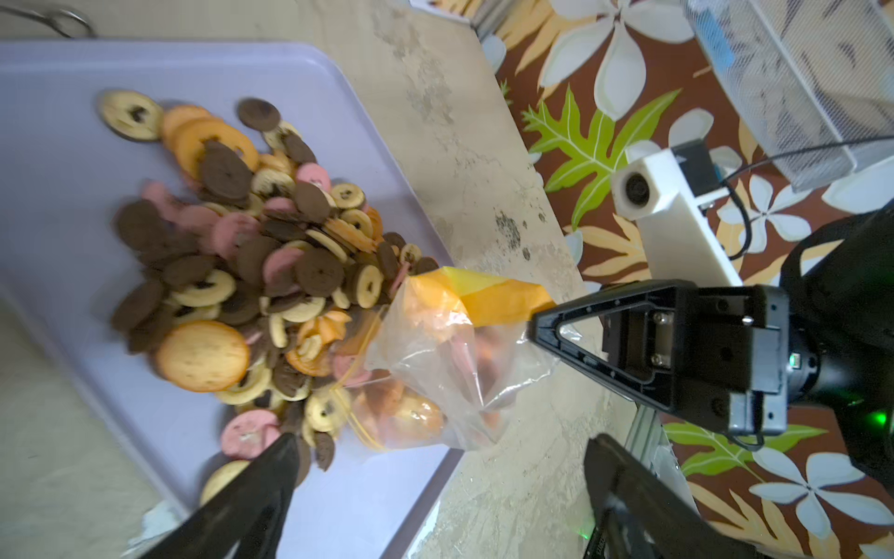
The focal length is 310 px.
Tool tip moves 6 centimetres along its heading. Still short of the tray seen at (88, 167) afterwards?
yes
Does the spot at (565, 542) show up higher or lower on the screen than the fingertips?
In the image, the spot at (565, 542) appears lower than the fingertips.
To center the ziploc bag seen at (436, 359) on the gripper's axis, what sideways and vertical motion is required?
The alignment correction needed for the ziploc bag seen at (436, 359) in the gripper frame is 0.5 centimetres to the left and 2.2 centimetres down.
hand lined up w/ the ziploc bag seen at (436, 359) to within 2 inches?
yes
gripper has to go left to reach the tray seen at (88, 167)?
yes
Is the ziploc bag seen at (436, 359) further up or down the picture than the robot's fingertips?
In the picture, the ziploc bag seen at (436, 359) appears further up.
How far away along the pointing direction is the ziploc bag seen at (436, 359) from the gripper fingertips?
The approach-axis offset between the TCP and the ziploc bag seen at (436, 359) is 6.5 centimetres.
